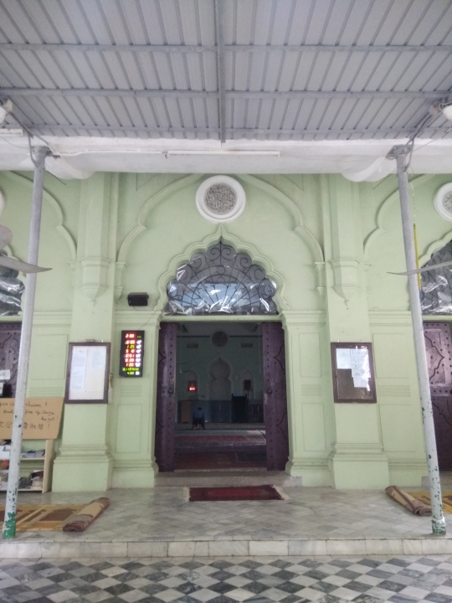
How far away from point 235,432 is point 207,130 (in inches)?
407

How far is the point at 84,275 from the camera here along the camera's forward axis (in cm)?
596

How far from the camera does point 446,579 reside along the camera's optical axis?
319cm

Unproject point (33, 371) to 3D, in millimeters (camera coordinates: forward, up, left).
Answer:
(5961, -951, 2626)

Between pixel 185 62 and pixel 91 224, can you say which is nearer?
pixel 185 62

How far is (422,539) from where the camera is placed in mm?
3746

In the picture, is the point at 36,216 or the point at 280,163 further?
the point at 280,163

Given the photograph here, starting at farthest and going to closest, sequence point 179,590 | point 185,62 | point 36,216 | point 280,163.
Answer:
point 280,163
point 36,216
point 185,62
point 179,590

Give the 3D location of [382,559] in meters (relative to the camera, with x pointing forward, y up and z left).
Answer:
(3.59, -2.12, -1.29)

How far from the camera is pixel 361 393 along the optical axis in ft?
18.9

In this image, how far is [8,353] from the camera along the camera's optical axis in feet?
20.4

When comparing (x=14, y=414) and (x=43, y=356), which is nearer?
(x=14, y=414)

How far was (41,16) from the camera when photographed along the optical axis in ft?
10.4

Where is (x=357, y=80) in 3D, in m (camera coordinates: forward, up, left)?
(3.90, 1.96, -1.17)

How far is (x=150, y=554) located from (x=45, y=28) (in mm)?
4244

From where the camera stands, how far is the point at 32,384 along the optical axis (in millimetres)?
5922

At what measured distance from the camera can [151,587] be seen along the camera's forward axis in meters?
3.07

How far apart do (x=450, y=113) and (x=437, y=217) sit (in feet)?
8.97

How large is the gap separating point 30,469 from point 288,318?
3.97 meters

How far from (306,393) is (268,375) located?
0.68m

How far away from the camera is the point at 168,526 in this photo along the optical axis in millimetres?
4082

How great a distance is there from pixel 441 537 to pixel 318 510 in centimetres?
122

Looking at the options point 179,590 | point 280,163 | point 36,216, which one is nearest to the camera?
point 179,590
